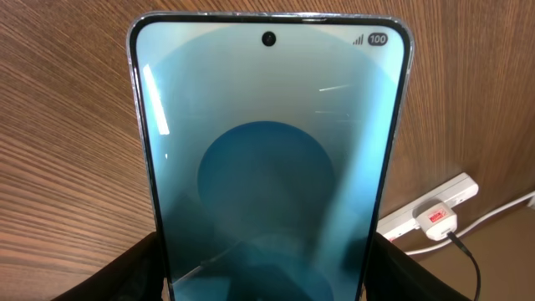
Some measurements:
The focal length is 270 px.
Q: Reading the picture like a line of English text, which of the phone at (270,89) or the socket at (460,188) would you reach last?
A: the socket
Q: Scanning the image column by column from left to right, which do you reach first, the phone at (270,89) or the socket at (460,188)?
A: the phone
Q: If objects were handed over in order from the top of the image to the bottom, which of the phone at (270,89) or the white adapter at (435,216) would be handed over first?
A: the phone
Q: If the socket at (460,188) gets picked up only if it is not farther from the camera than the phone at (270,89), does the socket at (460,188) get picked up?
A: no
Q: If an object at the centre and the white adapter at (435,216) were listed from left to right, would the white adapter at (435,216) be listed before or after the centre object?
A: after
